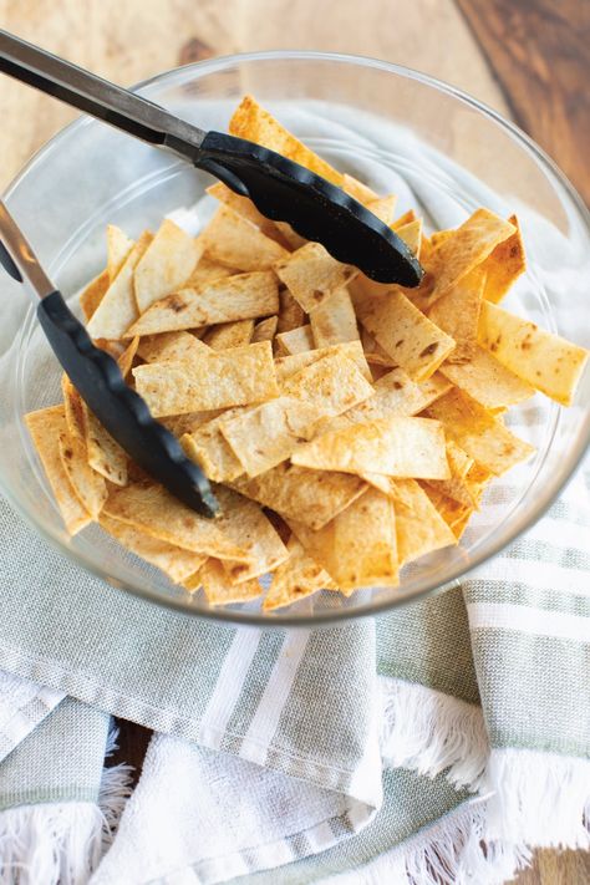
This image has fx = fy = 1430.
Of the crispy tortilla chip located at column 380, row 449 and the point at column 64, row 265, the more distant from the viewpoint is the point at column 64, row 265.
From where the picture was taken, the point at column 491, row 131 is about 0.709 meters away.
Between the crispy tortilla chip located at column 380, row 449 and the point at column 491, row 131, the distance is 0.210 meters.
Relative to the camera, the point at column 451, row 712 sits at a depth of 0.639 meters.
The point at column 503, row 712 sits 0.623 meters from the camera.
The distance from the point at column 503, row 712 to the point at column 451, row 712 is 0.027 meters.
